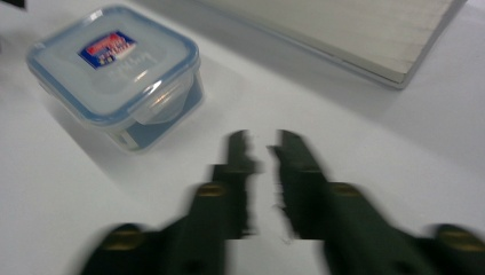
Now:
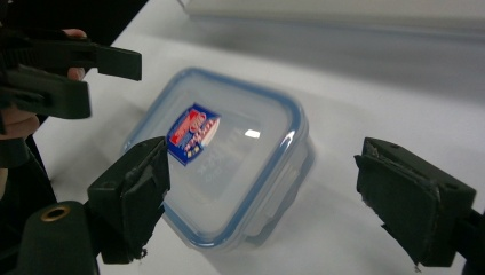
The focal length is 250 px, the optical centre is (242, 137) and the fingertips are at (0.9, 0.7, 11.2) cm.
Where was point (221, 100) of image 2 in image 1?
[140, 32]
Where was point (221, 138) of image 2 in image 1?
[133, 56]
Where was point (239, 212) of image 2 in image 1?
[131, 102]
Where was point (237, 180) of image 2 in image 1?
[136, 83]
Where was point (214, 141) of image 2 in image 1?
[126, 57]
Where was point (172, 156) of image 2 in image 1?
[84, 61]
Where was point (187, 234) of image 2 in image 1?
[82, 110]
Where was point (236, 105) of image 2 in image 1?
[151, 38]
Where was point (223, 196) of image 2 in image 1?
[121, 92]
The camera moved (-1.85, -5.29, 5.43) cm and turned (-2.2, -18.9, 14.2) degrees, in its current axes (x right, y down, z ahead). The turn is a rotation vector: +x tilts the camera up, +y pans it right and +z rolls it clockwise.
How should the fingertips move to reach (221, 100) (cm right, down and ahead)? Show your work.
Match in image 1: (140, 32)
Lens distortion: small
Without the rotation = (140, 32) rotated by (2.2, 18.9, -14.2) degrees = (205, 47)
Disparity in y = 47 - 100 = -53 px
Pixels from centre = 47 - 137 = -90 px
Depth = (focal length * move down - pixels from centre * move ahead) / disparity = (250 * (-5.29) - (-90) * 5.43) / (-53) = (-1322.5 - (-488.7)) / (-53) = -833.8 / (-53) = 15.7 cm
Right of the camera = (x - centre x) * depth / focal length = (221 - 242) * 15.7 / 250 = -1.3 cm
Down from the camera = (y - centre y) * depth / focal length = (100 - 137) * 15.7 / 250 = -2.3 cm
Offset = (right, down, depth) - fingertips = (-1.3, -2.3, 15.7) - (0.9, 0.7, 11.2) = (-2.2, -3.0, 4.5) cm
Is that point where the fingertips would close? no
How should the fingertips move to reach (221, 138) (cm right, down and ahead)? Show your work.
Match in image 1: (133, 56)
Lens distortion: small
Without the rotation = (133, 56) rotated by (2.2, 18.9, -14.2) degrees = (204, 71)
Disparity in y = 71 - 138 = -67 px
Pixels from centre = 71 - 137 = -66 px
Depth = (focal length * move down - pixels from centre * move ahead) / disparity = (250 * (-5.29) - (-66) * 5.43) / (-67) = (-1322.5 - (-358.38)) / (-67) = -964.12 / (-67) = 14.4 cm
Right of the camera = (x - centre x) * depth / focal length = (221 - 242) * 14.4 / 250 = -1.2 cm
Down from the camera = (y - centre y) * depth / focal length = (138 - 137) * 14.4 / 250 = 0.1 cm
Offset = (right, down, depth) - fingertips = (-1.2, 0.1, 14.4) - (0.9, 0.7, 11.2) = (-2.1, -0.6, 3.2) cm
Is that point where the fingertips would close? no
